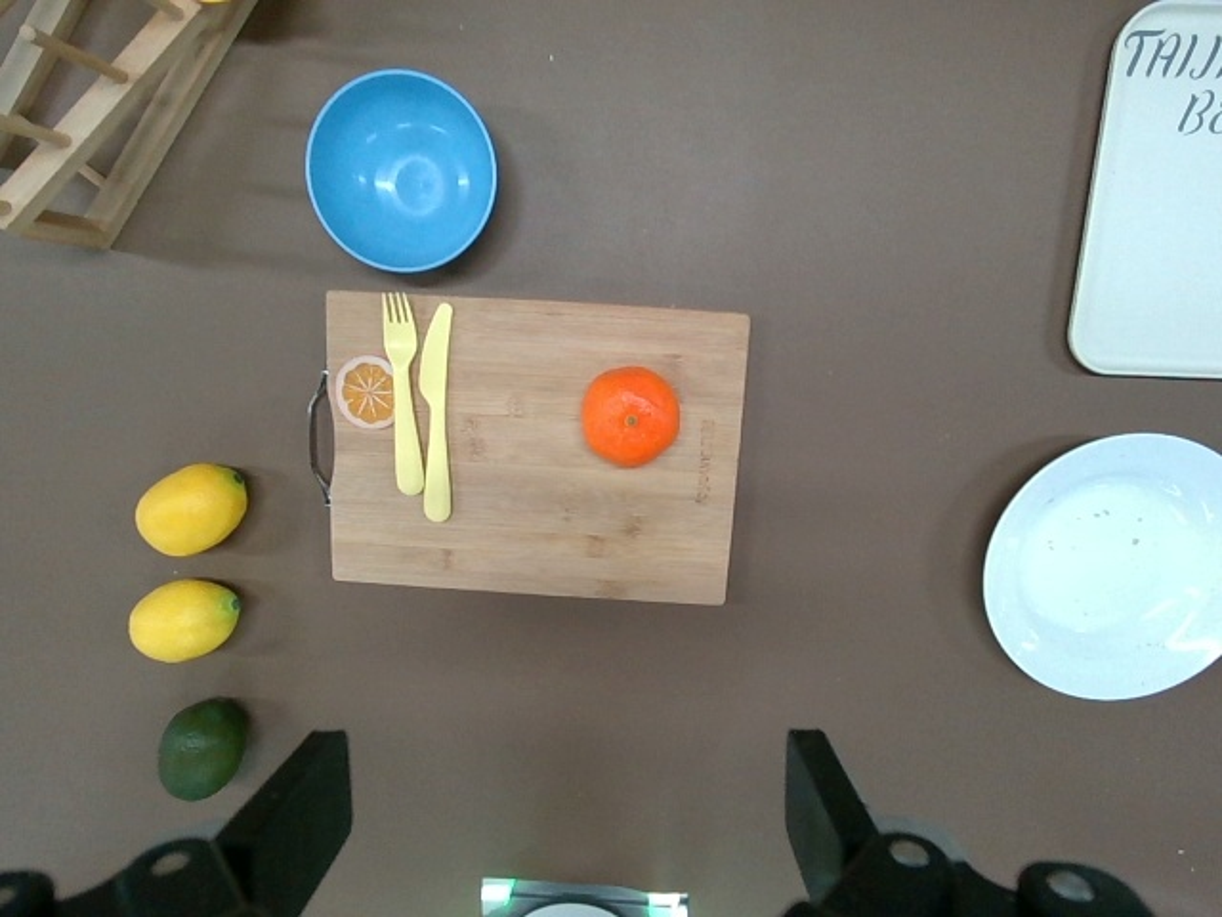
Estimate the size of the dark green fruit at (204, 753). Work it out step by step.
Actual span ≈ 8.0 cm
Opposite edges: (204, 702), (204, 799)
Span in pixels = 799 - 702 = 97 px
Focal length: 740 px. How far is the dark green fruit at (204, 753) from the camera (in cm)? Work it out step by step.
Distance from the camera = focal length · actual span / span in pixels = 740 · 8.0 / 97 = 61.0 cm
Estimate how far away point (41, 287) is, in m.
0.59
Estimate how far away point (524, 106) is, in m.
0.56
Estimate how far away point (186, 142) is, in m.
0.56
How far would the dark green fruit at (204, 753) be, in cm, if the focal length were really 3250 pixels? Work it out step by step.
Distance from the camera = focal length · actual span / span in pixels = 3250 · 8.0 / 97 = 268.0 cm
